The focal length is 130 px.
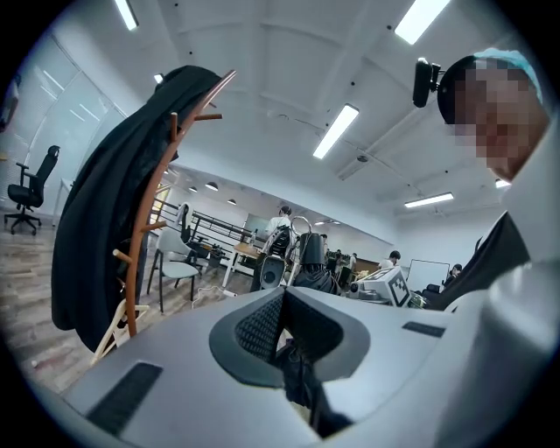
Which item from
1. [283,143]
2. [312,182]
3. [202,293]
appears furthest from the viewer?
[312,182]

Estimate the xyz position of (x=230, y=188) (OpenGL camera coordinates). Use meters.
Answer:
(-1.746, 1.178, -4.285)

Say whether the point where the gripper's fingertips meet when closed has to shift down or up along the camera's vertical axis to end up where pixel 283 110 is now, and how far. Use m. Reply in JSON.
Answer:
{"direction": "up", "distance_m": 2.410}

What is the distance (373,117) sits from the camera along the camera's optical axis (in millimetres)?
1650

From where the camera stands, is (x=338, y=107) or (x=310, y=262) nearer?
(x=310, y=262)

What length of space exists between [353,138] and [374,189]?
6.282 feet

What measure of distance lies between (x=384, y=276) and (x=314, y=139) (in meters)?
3.212

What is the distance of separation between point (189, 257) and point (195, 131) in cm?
386.1

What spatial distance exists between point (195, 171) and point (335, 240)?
5.102 m

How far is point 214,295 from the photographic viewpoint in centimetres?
173.3

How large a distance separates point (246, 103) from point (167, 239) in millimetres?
3027

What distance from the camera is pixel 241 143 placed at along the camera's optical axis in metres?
3.219

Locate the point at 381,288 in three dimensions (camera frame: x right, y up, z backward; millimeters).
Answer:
(159, -104, -167)

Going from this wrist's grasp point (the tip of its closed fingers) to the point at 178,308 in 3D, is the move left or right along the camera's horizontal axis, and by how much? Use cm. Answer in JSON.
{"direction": "left", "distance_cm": 116.1}

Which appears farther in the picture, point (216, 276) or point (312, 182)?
point (312, 182)

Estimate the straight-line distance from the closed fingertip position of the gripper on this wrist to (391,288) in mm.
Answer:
177

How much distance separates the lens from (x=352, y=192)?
359.6 cm

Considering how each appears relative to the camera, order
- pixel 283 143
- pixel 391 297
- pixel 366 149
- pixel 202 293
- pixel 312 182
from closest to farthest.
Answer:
pixel 391 297, pixel 202 293, pixel 366 149, pixel 283 143, pixel 312 182

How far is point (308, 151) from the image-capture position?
3.094 metres

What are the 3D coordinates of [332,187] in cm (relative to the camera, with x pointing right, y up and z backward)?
(145.1, 99.6, -352.8)

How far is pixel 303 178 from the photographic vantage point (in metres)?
3.426

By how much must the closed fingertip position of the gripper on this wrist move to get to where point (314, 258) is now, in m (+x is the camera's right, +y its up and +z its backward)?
(0.043, -0.002, -0.087)

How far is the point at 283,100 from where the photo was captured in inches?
80.97

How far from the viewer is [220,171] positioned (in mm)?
3226

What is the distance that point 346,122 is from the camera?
1.403m

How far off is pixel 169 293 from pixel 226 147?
3.570m
